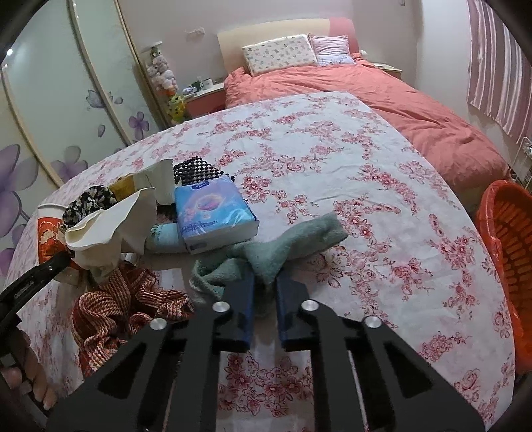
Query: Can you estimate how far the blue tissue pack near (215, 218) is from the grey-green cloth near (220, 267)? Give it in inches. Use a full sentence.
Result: Measured point to point, the grey-green cloth near (220, 267) and the blue tissue pack near (215, 218) are 1.4in apart.
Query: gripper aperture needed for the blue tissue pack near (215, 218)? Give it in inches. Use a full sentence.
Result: The estimated width of the blue tissue pack near (215, 218) is 2.1in.
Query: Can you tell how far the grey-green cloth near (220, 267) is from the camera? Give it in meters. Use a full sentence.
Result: Seen from the camera, the grey-green cloth near (220, 267) lies at a depth of 0.125m.
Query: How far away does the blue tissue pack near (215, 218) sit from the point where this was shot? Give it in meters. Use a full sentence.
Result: From the lens, the blue tissue pack near (215, 218) is about 0.139m away.
